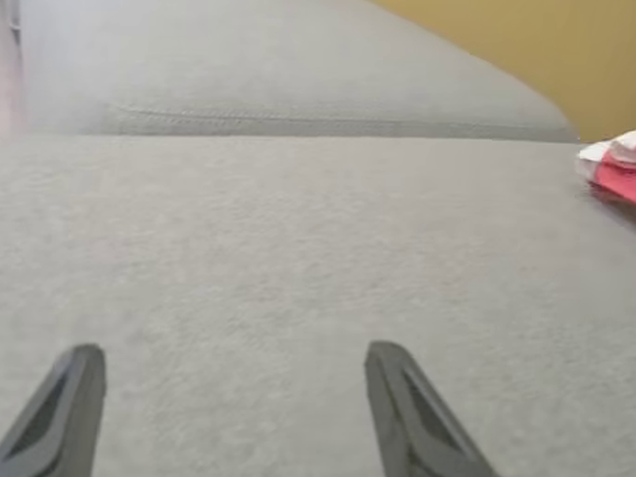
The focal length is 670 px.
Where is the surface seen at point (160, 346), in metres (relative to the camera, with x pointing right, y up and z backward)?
(-0.052, -0.036, -0.214)

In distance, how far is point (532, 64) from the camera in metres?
0.920

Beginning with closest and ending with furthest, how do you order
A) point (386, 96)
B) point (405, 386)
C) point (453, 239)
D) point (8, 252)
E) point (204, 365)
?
point (405, 386)
point (204, 365)
point (8, 252)
point (453, 239)
point (386, 96)

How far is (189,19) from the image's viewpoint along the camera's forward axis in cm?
76.3

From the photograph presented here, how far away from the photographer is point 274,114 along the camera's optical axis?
0.621 metres

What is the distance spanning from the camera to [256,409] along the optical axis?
198 millimetres

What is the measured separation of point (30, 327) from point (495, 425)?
154mm

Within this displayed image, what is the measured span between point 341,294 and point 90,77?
46.1 cm

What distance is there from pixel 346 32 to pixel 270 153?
47.8cm

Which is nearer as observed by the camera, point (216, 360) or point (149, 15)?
point (216, 360)

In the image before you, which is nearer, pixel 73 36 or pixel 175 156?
pixel 175 156

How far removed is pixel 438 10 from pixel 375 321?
958mm

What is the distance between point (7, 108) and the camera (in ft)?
4.707

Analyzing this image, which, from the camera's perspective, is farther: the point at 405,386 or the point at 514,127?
the point at 514,127

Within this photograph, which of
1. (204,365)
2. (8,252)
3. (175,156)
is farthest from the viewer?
(175,156)

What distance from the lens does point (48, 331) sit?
0.687 ft

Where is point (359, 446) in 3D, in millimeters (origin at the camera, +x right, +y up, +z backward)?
(12, -62, -195)

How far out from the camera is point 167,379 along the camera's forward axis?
0.202m

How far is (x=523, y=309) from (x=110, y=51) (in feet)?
1.744

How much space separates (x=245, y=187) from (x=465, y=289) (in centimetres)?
12.0

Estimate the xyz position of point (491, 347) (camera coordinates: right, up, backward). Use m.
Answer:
(0.063, -0.041, -0.251)

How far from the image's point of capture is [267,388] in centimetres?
20.7

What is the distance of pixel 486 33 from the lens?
100.7 centimetres
